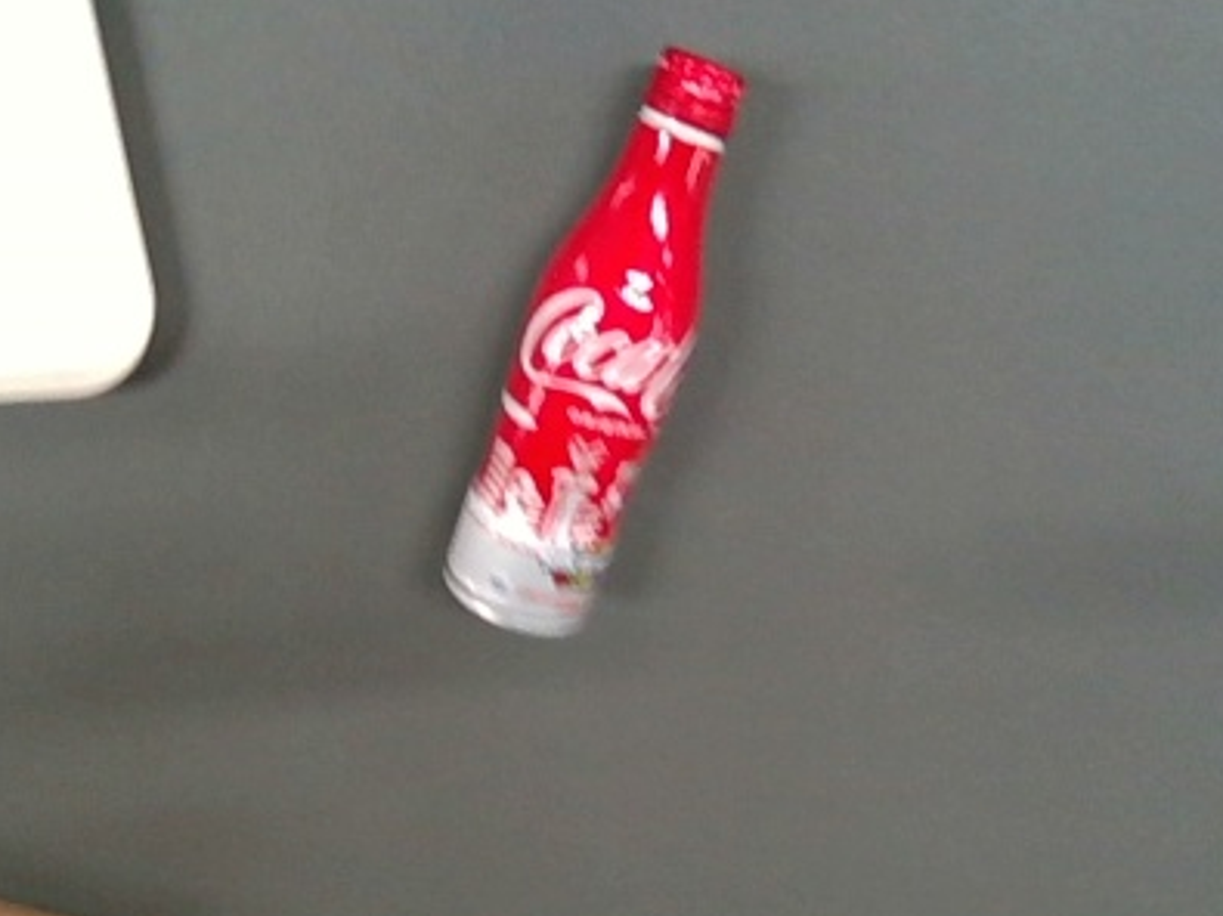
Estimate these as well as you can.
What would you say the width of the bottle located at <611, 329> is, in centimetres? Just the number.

5.1

